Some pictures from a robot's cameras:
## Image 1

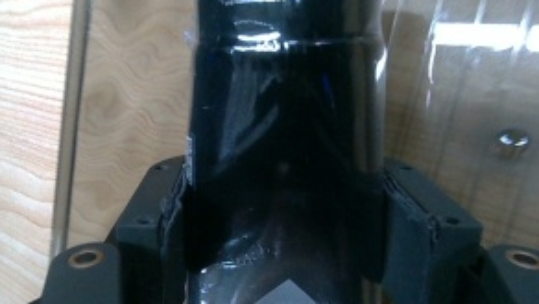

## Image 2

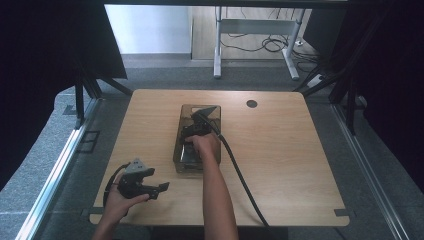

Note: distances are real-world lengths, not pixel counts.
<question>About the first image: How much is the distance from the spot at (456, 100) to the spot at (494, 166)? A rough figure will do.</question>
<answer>The segment joining the spot at (456, 100) and the spot at (494, 166) has a length of 0.02 m.</answer>
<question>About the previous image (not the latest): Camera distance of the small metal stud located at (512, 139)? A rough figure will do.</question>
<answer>The range from the camera to the small metal stud located at (512, 139) is 0.11 m.</answer>
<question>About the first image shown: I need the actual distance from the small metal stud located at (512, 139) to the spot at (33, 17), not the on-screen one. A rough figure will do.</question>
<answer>The distance separating the small metal stud located at (512, 139) and the spot at (33, 17) is roughly 0.21 m.</answer>
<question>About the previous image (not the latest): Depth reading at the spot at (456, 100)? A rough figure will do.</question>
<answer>The spot at (456, 100) sits 0.11 m from the camera.</answer>
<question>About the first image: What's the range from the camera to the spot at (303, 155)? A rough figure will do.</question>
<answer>Measured from the camera, the spot at (303, 155) is 0.08 m away.</answer>
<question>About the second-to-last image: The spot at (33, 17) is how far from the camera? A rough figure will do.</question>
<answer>In camera coordinates, the spot at (33, 17) has a depth of 0.20 m.</answer>
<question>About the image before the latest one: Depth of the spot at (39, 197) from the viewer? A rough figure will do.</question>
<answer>The spot at (39, 197) has a depth from the camera of 0.21 m.</answer>
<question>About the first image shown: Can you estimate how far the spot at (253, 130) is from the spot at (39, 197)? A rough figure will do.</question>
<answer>The 3D distance between the spot at (39, 197) and the spot at (253, 130) comes to 0.18 m.</answer>
